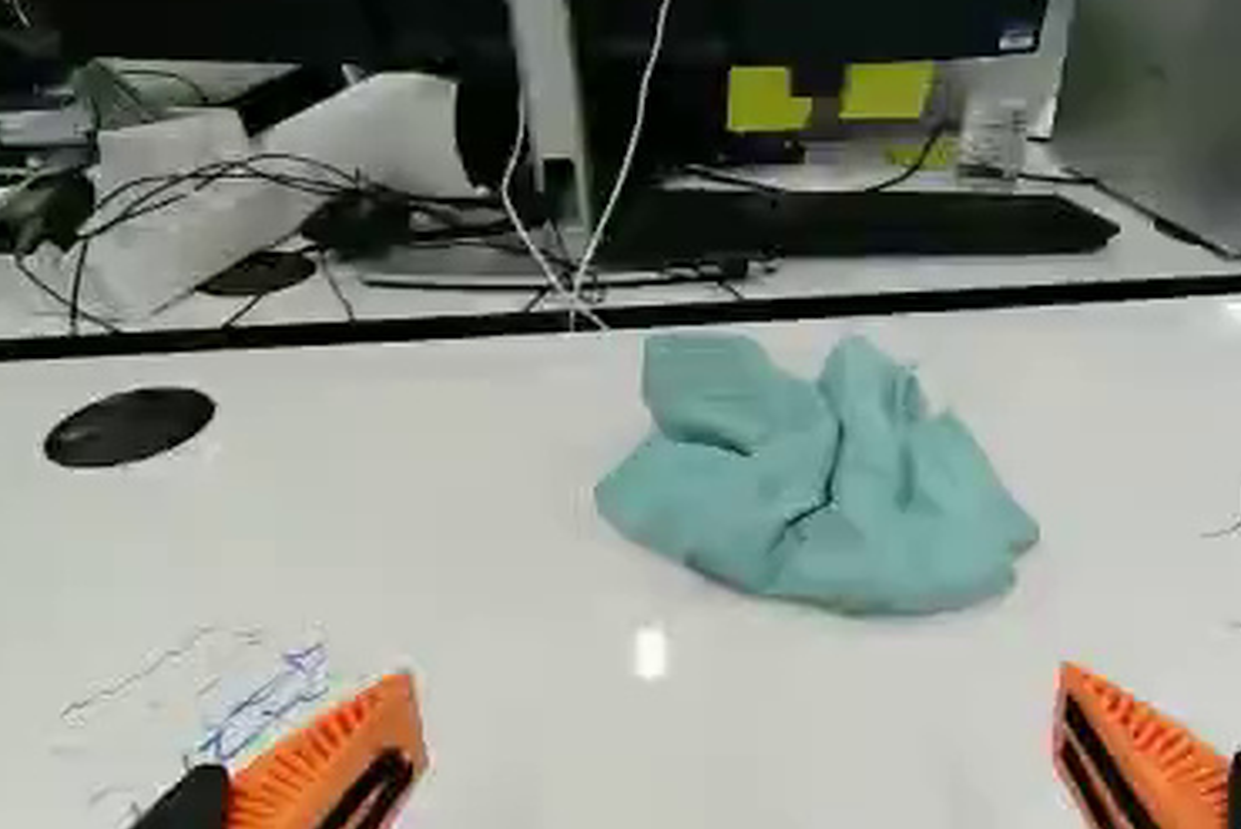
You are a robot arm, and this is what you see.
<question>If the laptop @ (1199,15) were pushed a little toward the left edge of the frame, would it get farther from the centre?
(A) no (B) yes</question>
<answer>(A)</answer>
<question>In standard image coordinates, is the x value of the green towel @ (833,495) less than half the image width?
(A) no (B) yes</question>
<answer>(A)</answer>
